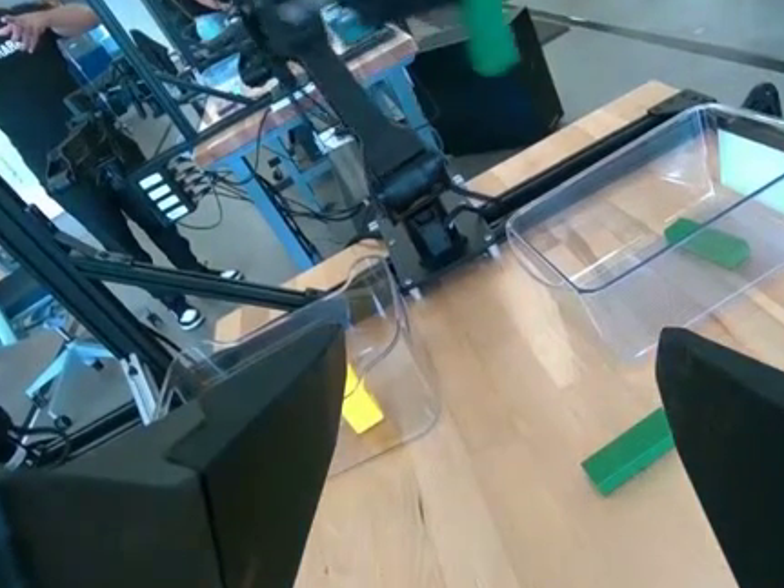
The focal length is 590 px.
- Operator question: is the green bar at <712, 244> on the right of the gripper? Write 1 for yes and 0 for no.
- 1
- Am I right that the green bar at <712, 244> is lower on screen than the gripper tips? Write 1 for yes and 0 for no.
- 0.
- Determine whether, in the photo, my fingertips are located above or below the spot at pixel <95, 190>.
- The fingertips appear below the spot at pixel <95, 190> in the photo.
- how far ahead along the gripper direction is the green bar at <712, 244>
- The green bar at <712, 244> is 351mm ahead.
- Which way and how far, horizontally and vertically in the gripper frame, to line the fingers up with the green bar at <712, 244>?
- Move the gripper 206mm right and 98mm down.
